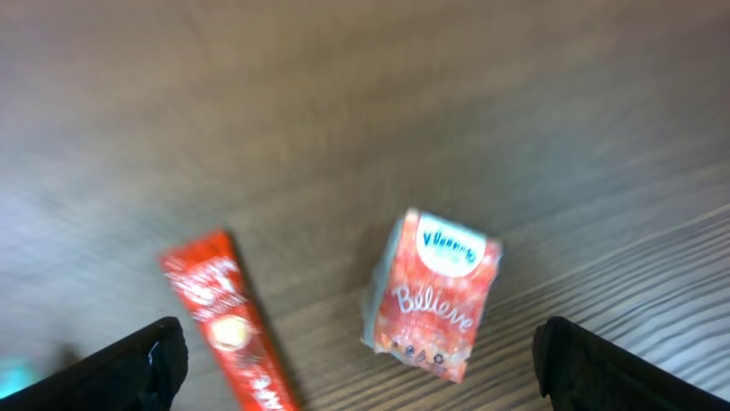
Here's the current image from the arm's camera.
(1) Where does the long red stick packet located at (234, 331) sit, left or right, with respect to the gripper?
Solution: Left, as far as I can tell.
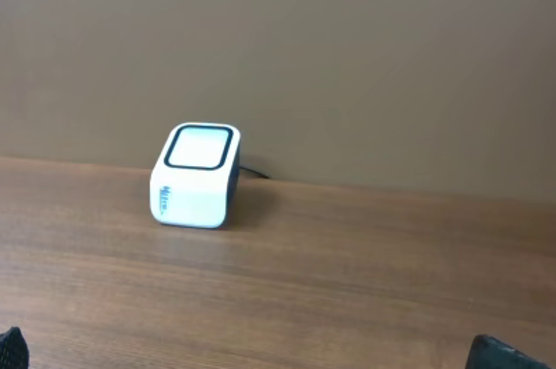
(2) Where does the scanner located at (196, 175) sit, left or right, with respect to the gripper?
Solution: Left, as far as I can tell.
